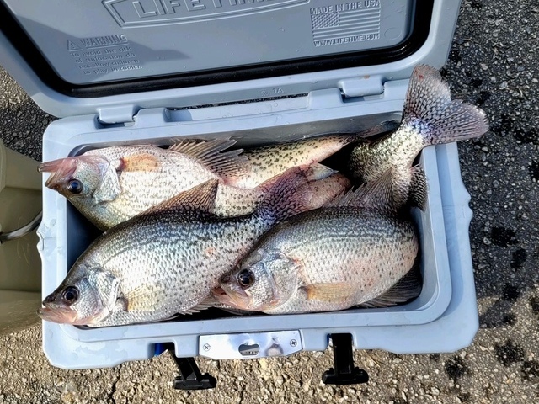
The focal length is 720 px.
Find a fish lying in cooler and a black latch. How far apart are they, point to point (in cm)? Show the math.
Fish lying in cooler: at (181, 172), depth: about 76.8 cm
Black latch: at (344, 364), depth: about 73.5 cm
Offset in the image plane: about 26.0 cm
Depth offset = 76.8 - 73.5 = 3.3 cm
Distance = sqrt(offset in the image plane^2 + depth offset^2) = sqrt(26.0^2 + 3.3^2) = 26.2 cm
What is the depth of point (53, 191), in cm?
75.9
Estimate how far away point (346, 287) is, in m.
0.711
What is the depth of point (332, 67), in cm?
74.4
